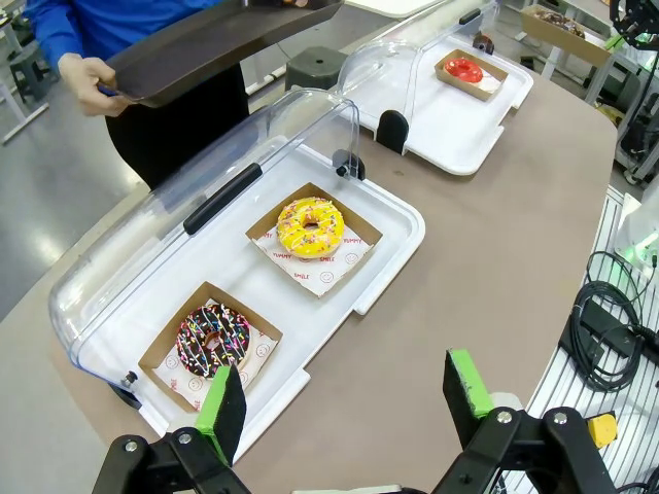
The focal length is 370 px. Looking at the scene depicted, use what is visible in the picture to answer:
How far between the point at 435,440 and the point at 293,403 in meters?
0.179

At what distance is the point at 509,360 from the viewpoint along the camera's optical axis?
0.449 meters

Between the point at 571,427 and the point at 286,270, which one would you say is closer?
the point at 571,427

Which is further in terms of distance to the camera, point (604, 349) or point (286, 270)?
point (604, 349)

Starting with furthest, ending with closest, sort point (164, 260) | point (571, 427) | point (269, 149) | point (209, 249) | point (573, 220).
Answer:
point (573, 220) > point (209, 249) > point (269, 149) > point (164, 260) > point (571, 427)

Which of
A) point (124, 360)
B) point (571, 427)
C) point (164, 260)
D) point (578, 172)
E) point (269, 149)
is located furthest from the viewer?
point (578, 172)

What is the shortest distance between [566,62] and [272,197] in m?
3.270

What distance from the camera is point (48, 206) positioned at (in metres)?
1.654

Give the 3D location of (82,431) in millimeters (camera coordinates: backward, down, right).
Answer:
(-1065, 673, -921)

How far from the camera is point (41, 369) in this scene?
1.169 meters

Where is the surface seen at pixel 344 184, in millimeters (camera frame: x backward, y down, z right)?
(-571, -105, 24)

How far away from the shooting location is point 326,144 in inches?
18.96

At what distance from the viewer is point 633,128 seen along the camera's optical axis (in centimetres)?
160.0

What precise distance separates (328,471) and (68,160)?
90.09 inches

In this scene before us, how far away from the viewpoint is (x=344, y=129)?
0.461 m

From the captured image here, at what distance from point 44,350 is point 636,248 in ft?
6.736

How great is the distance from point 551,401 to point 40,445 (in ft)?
5.534

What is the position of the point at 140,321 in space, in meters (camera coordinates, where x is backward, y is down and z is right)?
(-0.466, 0.096, -0.260)

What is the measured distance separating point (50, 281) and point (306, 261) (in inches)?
59.95

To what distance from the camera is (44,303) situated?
1.320m

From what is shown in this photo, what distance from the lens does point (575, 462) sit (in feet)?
0.222

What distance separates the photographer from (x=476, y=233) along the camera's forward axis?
1.794 ft

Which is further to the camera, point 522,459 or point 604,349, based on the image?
point 604,349
